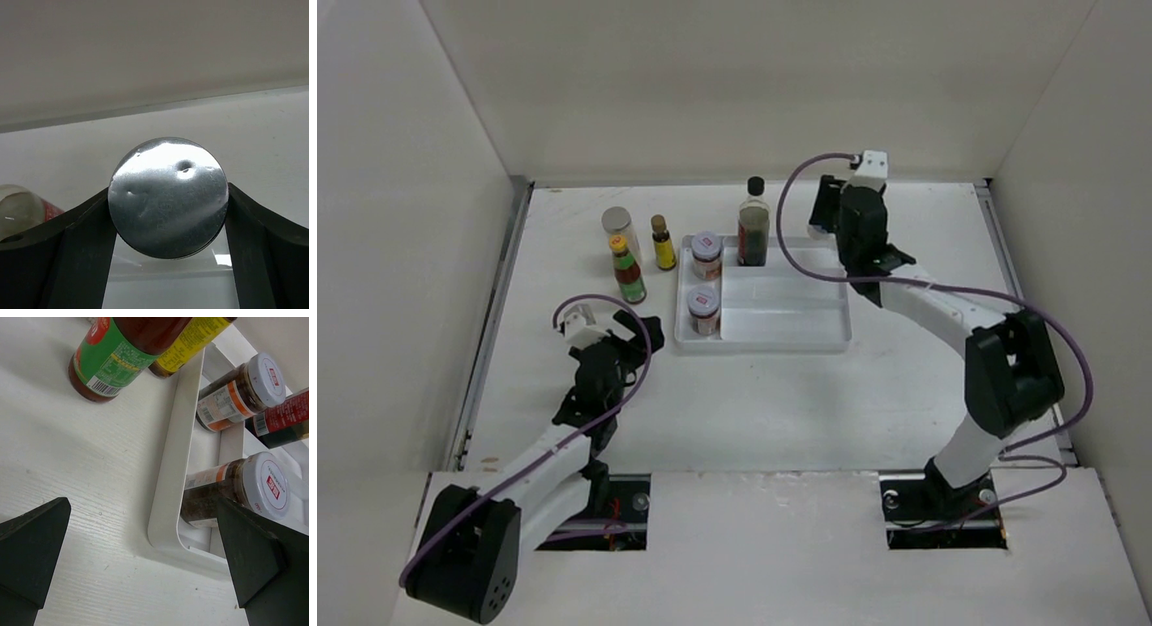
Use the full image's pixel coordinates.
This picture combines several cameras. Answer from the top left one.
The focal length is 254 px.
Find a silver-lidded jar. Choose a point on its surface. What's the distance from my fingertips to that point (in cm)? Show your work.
Where the fingertips would meet: at (171, 189), depth ≈ 14.9 cm
Silver-lidded jar: at (167, 174), depth ≈ 11.5 cm
Forward = object depth - fingertip depth = 11.5 - 14.9 = -3.4 cm
Right of the fingertips ≈ -0.1 cm
Down from the fingertips ≈ -1.1 cm
Distance = √(forward² + right² + down²) = √((-3.4)² + (-0.1)² + (-1.1)²) = 3.6 cm
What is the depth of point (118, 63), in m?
0.410
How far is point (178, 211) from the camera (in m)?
0.112
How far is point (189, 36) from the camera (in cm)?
37.4
